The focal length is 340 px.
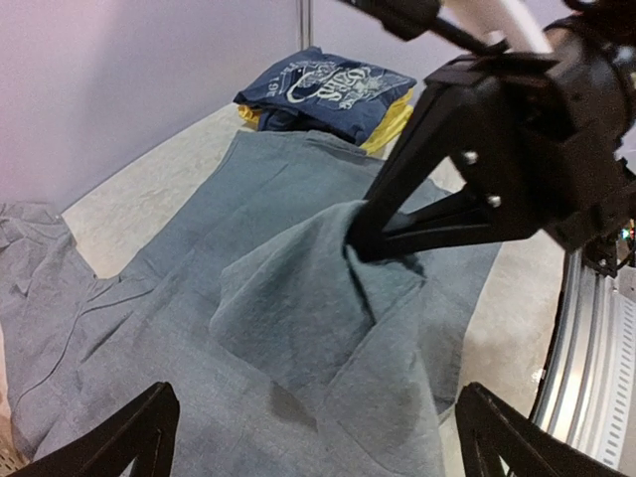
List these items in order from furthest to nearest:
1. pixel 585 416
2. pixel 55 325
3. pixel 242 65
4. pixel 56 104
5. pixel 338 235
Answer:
pixel 242 65
pixel 56 104
pixel 55 325
pixel 585 416
pixel 338 235

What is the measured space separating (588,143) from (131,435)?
148 millimetres

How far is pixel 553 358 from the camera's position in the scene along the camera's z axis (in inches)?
12.02

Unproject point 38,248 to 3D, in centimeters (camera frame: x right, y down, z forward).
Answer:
(-41.7, 2.3, 39.0)

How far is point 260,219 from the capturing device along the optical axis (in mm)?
446

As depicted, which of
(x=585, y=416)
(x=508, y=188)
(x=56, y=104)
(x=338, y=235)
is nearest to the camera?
(x=508, y=188)

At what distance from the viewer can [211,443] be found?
0.836ft

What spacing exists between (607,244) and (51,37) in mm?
919

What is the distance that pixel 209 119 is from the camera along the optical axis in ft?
2.120

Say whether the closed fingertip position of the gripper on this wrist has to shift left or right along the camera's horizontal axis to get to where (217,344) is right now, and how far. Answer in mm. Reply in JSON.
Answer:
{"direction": "left", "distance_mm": 100}

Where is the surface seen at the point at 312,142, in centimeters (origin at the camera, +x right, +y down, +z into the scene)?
(-0.5, -14.2, 51.7)

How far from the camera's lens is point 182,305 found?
353 mm

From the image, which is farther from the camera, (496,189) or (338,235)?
(338,235)

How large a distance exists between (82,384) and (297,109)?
1.535ft

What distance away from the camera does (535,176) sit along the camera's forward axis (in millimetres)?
102

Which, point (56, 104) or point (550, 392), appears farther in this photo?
point (56, 104)

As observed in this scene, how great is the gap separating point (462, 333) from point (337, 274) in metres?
0.266

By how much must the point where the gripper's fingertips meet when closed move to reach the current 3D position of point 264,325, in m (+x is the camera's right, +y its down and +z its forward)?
(-0.026, -0.007, 0.071)

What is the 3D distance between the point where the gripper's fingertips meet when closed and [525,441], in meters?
0.060

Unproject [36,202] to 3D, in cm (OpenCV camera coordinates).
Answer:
(-46.8, -5.3, 43.2)

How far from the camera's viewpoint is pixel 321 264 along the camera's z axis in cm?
14.0

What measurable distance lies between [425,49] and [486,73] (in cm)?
67.0

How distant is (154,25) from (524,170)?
618mm

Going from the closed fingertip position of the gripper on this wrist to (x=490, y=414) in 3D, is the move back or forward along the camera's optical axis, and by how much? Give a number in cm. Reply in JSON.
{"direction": "back", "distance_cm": 2.0}

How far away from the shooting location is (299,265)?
0.151m

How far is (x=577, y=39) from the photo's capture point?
88 millimetres
